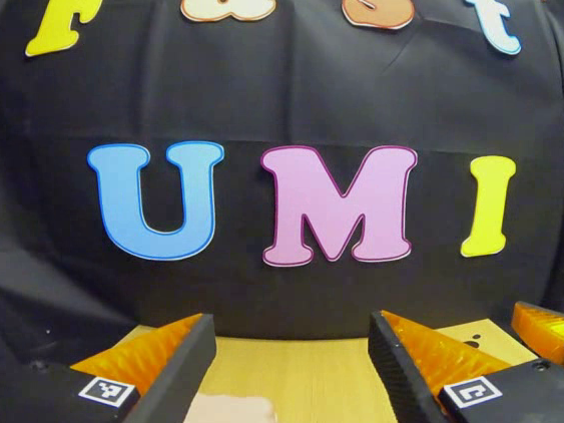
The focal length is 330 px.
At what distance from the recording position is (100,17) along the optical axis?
24.14 inches

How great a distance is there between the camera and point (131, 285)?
818 mm

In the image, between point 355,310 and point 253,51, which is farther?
point 355,310

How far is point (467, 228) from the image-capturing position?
726 millimetres

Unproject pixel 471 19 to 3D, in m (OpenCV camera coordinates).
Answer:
(0.539, -0.595, 0.629)

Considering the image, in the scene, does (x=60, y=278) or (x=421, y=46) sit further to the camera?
(x=60, y=278)

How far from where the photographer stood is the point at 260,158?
0.70 m

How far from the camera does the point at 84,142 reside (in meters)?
0.69

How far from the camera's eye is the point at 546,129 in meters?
0.66

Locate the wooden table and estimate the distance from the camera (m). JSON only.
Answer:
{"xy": [325, 395], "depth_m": 0.637}

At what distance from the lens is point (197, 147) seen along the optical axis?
2.258ft

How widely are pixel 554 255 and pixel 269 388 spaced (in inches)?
36.43

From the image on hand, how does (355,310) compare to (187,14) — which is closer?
(187,14)

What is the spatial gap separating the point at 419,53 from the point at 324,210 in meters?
0.51

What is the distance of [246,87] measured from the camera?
2.188 feet

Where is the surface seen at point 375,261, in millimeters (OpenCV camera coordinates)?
(225, 142, 754)

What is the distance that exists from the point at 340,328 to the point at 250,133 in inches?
24.45

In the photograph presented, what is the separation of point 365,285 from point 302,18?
76.3cm
